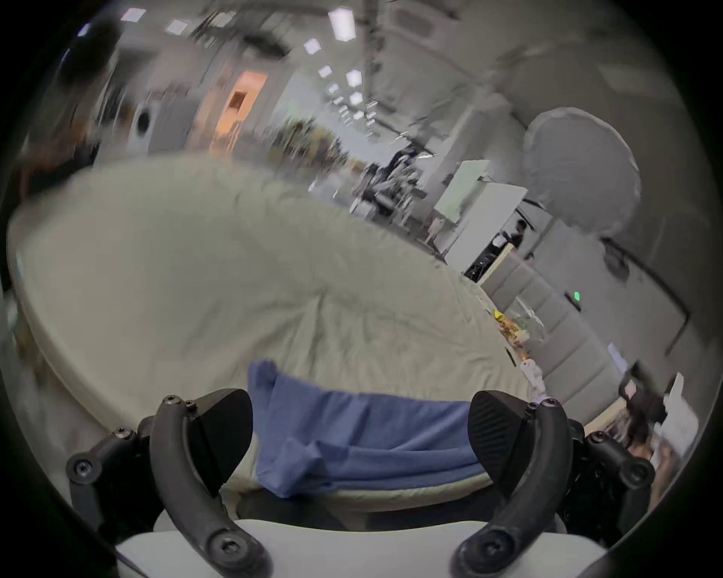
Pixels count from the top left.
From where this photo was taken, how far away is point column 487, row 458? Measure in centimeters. about 5.9cm
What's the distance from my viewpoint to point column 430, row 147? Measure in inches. about 239.2in
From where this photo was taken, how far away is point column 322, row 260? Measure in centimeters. about 50.8cm
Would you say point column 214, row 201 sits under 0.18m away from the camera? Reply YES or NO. NO
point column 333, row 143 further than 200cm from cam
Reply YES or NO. YES
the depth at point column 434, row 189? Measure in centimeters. about 533.3cm
